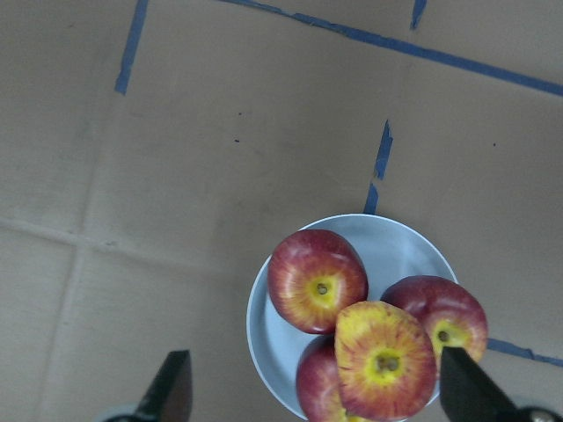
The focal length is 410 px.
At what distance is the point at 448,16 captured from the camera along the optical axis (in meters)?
0.358

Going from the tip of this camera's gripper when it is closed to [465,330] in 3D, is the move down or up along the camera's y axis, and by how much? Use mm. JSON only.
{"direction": "down", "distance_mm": 27}

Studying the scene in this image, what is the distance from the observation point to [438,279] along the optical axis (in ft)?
1.015

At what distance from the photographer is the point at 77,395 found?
353 mm

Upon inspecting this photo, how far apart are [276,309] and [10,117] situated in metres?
0.281

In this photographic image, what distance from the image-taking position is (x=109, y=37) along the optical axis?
1.147ft

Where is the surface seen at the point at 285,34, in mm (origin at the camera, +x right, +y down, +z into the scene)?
(-1, -151, 354)

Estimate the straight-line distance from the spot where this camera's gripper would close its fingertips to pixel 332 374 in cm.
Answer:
14.7

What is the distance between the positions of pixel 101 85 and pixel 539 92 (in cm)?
38.5

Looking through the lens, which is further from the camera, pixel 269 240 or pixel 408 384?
pixel 269 240

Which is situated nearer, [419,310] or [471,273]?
[419,310]

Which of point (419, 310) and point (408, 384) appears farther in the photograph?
point (419, 310)

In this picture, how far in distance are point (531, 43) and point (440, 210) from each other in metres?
0.170

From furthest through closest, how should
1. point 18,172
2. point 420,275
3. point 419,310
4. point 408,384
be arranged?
point 18,172 > point 420,275 > point 419,310 > point 408,384

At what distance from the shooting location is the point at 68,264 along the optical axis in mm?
351

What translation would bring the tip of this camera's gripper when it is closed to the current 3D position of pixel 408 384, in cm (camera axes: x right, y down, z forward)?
(5.9, 4.1, 7.2)

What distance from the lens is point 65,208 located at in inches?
13.80

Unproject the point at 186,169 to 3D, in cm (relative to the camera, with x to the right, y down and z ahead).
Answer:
(-8.7, -3.4, 35.3)

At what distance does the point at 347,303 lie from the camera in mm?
289

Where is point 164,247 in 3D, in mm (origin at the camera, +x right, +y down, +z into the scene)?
(-106, 34, 353)

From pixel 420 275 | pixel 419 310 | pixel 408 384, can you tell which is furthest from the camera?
pixel 420 275

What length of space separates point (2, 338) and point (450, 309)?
37.1cm

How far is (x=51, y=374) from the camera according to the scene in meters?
0.352

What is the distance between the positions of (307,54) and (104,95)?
0.179 m

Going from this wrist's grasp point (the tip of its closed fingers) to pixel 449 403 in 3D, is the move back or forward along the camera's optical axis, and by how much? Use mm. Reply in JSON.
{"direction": "back", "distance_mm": 21}

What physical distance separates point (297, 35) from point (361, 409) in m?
0.295

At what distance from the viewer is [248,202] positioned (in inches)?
13.95
